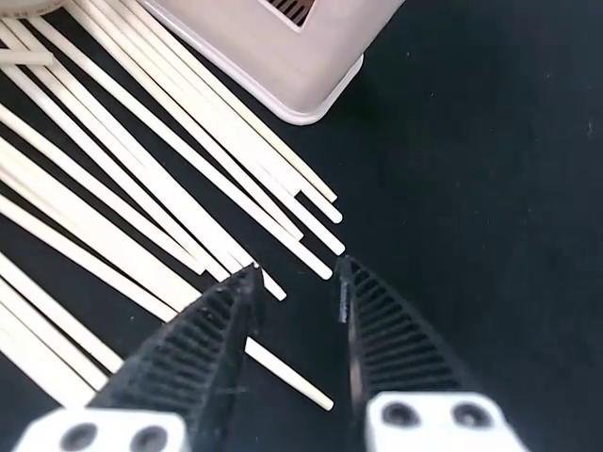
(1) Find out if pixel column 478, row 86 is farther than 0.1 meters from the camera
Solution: yes
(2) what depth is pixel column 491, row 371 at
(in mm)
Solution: 219 millimeters
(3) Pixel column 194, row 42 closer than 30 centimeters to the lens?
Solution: yes
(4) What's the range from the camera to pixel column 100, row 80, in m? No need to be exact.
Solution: 0.19 meters
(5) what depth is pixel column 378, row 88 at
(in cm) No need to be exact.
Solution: 24 centimeters
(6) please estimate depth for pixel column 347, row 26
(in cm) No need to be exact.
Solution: 16 centimeters
